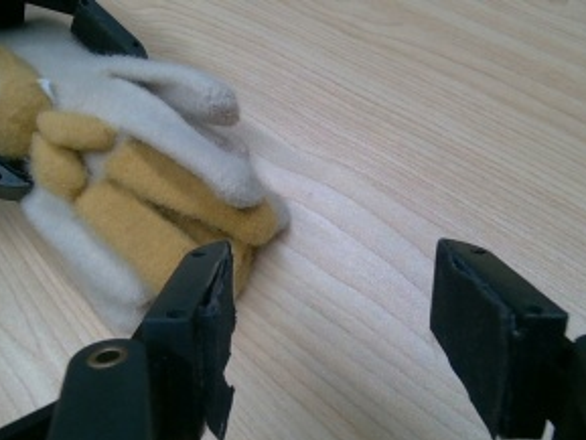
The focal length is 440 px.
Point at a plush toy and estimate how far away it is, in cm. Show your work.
Location: (147, 191)
Endpoints: (25, 214), (194, 71)
Size in the image = √((194 − 25)² + (214 − 71)²) = 221 px
Actual size ≈ 8.9 cm
Distance from the camera = focal length × actual size ÷ size in the image = 440 × 8.9 ÷ 221 = 17.7 cm
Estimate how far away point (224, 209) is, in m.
0.16
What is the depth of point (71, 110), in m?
0.17
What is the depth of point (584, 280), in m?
0.16
